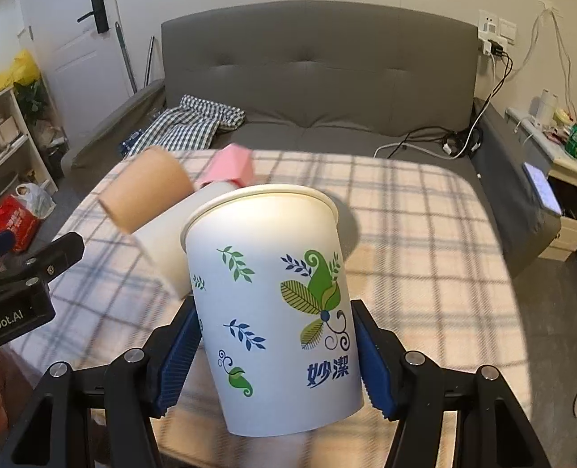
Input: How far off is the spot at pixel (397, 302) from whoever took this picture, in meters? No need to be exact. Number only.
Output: 0.23
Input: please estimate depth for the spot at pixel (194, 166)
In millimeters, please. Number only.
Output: 387
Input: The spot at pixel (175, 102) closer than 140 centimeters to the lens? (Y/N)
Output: Y
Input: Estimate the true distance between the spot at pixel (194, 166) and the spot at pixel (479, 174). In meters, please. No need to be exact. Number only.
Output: 0.80
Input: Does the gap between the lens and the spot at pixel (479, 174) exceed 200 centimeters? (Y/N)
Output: N
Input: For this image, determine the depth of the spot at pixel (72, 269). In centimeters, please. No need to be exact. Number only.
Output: 26
